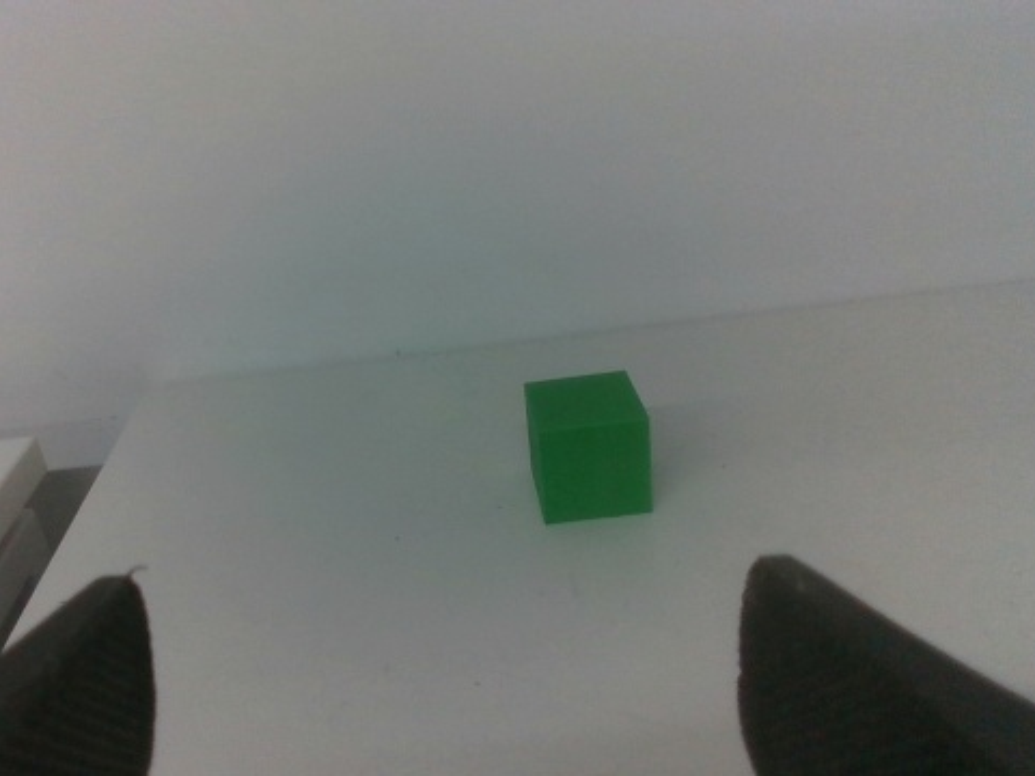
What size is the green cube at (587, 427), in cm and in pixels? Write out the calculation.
Physical size: about 7.0 cm
Endpoints: (582, 375), (598, 516)
Apparent size = sqrt((598 - 582)^2 + (516 - 375)^2) = 142 px
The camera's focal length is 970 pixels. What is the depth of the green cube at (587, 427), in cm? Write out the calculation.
Distance from the camera = focal length * physical size / apparent size = 970 * 7.0 / 142 = 47.8 cm
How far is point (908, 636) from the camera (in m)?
0.10
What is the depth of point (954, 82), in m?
0.58
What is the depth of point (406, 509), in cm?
49.1
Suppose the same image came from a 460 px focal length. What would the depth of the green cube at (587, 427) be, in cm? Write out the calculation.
Distance from the camera = focal length * physical size / apparent size = 460 * 7.0 / 142 = 22.7 cm
